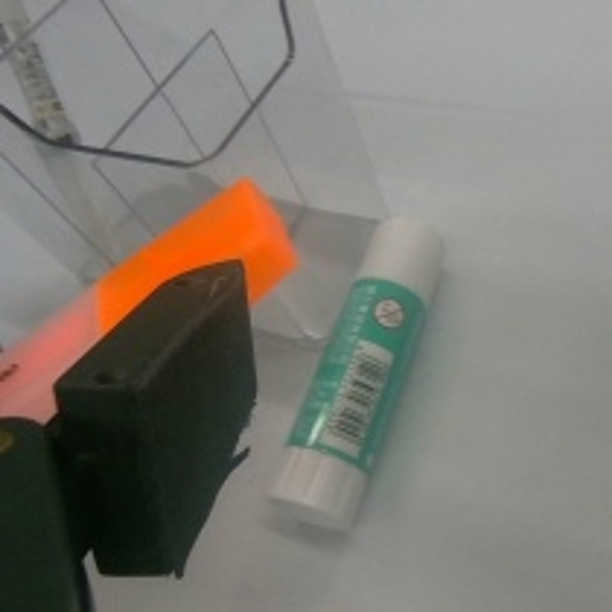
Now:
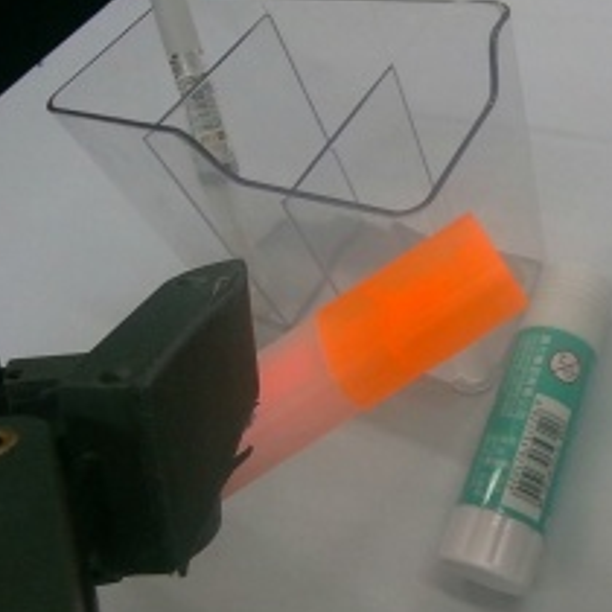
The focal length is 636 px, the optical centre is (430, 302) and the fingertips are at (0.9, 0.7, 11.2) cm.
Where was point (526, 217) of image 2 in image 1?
[353, 175]
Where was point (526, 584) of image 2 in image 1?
[346, 518]
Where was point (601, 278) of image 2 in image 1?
[431, 232]
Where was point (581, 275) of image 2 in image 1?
[411, 230]
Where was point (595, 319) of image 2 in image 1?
[423, 270]
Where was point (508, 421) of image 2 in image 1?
[333, 366]
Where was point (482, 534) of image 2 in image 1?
[302, 472]
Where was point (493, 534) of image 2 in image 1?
[311, 471]
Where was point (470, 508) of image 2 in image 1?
[294, 449]
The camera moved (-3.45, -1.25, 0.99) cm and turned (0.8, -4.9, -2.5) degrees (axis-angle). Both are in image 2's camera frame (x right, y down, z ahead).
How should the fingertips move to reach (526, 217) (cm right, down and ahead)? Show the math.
Match in image 1: (353, 175)
Lens distortion: small
Without the rotation = (353, 175) rotated by (-0.8, 4.9, 2.5) degrees = (413, 183)
Parallax in x = 413 - 526 = -113 px
Pixels from centre = 413 - 430 = -17 px
Depth = (focal length · move right - pixels from centre · move ahead) / parallax = (636 · (-3.45) - (-17) · 0.99) / (-113) = (-2194.2 - (-16.83)) / (-113) = -2177.37 / (-113) = 19.3 cm
Right of the camera = (x - centre x) · depth / focal length = (526 - 430) · 19.3 / 636 = 2.9 cm
Down from the camera = (y - centre y) · depth / focal length = (217 - 302) · 19.3 / 636 = -2.6 cm
From the fingertips = (right, down, depth) - fingertips = (2.9, -2.6, 19.3) - (0.9, 0.7, 11.2) = (2.0, -3.3, 8.1) cm
If I closed now, would that point be between the fingertips? no
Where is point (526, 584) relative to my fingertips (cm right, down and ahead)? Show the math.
Match in image 1: (346, 518)
Lens distortion: small
Without the rotation = (346, 518) rotated by (-0.8, 4.9, 2.5) degrees = (391, 523)
Parallax in x = 391 - 526 = -135 px
Pixels from centre = 391 - 430 = -39 px
Depth = (focal length · move right - pixels from centre · move ahead) / parallax = (636 · (-3.45) - (-39) · 0.99) / (-135) = (-2194.2 - (-38.61)) / (-135) = -2155.59 / (-135) = 16.0 cm
Right of the camera = (x - centre x) · depth / focal length = (526 - 430) · 16.0 / 636 = 2.4 cm
Down from the camera = (y - centre y) · depth / focal length = (584 - 302) · 16.0 / 636 = 7.1 cm
From the fingertips = (right, down, depth) - fingertips = (2.4, 7.1, 16.0) - (0.9, 0.7, 11.2) = (1.5, 6.4, 4.8) cm
If I closed now, would that point be between the fingertips? no
